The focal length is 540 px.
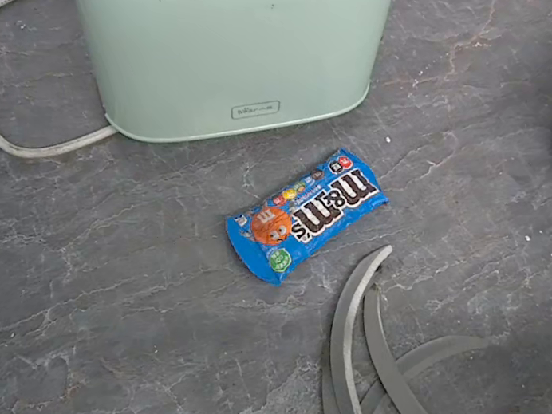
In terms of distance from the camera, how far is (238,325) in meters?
0.381

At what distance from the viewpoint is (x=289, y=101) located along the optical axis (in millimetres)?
427

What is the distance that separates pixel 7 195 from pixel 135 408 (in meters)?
0.182

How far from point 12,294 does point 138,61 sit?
0.562ft

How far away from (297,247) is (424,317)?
0.350 feet

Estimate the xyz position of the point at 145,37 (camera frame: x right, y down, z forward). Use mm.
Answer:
(-81, -101, 350)

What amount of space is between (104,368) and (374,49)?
0.294 m

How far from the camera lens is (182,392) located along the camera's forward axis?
1.174ft

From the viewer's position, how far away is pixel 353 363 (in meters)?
0.372

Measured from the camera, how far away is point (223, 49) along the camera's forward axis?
0.367 meters

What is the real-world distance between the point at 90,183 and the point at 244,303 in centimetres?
15.1

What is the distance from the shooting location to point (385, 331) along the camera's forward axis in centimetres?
38.4

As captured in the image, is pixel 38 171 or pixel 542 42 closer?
pixel 38 171

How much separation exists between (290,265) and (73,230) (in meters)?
0.161

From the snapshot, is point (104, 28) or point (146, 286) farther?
point (146, 286)

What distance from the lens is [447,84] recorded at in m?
0.509

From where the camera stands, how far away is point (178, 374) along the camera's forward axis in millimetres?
364

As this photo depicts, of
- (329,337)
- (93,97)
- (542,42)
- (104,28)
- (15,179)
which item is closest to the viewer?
(104,28)

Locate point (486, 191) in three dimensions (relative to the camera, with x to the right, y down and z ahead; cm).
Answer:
(18.5, -1.3, 45.2)

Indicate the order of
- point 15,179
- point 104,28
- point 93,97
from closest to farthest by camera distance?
point 104,28 → point 15,179 → point 93,97

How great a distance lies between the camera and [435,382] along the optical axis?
1.210 ft

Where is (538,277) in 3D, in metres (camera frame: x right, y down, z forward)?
(0.212, 0.054, 0.413)

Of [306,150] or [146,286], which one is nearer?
[146,286]
